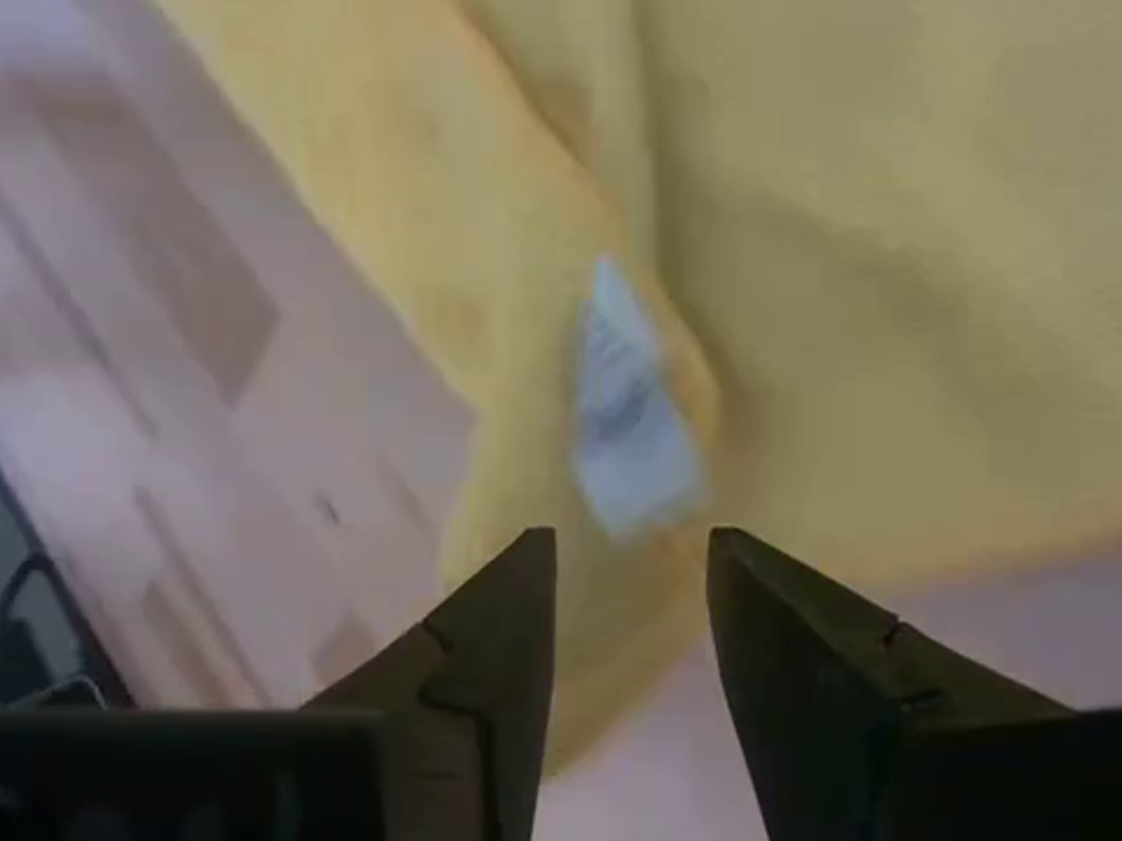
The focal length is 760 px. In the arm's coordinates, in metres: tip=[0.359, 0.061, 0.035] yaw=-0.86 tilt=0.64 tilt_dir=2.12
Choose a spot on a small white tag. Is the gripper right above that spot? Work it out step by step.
Small white tag: pixel (636, 463)
Spot straight below the gripper: (756, 474)
Gap right in the image ≈ -0.012 m
Gap up in the image ≈ 0.006 m
Image right, in the arm's axes = (cos(yaw), sin(yaw)) = (cos(-0.86), sin(-0.86)) = (0.652, -0.758)
Image up, in the arm's axes = (-sin(yaw), cos(yaw)) = (0.758, 0.652)
Move = gap right × image right + gap up × image up = -0.012 × (0.652, -0.758) + 0.006 × (0.758, 0.652) = (-0.003, 0.013) m
Goal = tip + move = (0.359, 0.061) + (-0.003, 0.013) = (0.356, 0.074) m
Length of the move = √((-0.003)² + 0.013²) = 0.013 m
Lined up (within 0.02 m)? 0.013 < 0.02, so yes
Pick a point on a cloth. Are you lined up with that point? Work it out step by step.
Cloth: pixel (938, 206)
Spot straight below the gripper: (756, 474)
Gap right in the image ≈ 0.026 m
Gap up in the image ≈ 0.049 m
Image right, in the arm's axes = (cos(yaw), sin(yaw)) = (cos(-0.86), sin(-0.86)) = (0.652, -0.758)
Image up, in the arm's axes = (-sin(yaw), cos(yaw)) = (0.758, 0.652)
Move = gap right × image right + gap up × image up = 0.026 × (0.652, -0.758) + 0.049 × (0.758, 0.652) = (0.054, 0.012) m
Goal = tip + move = (0.359, 0.061) + (0.054, 0.012) = (0.413, 0.073) m
Length of the move = √(0.054² + 0.012²) = 0.055 m
Lined up (within 0.02 m)? 0.055 ≥ 0.02, so no
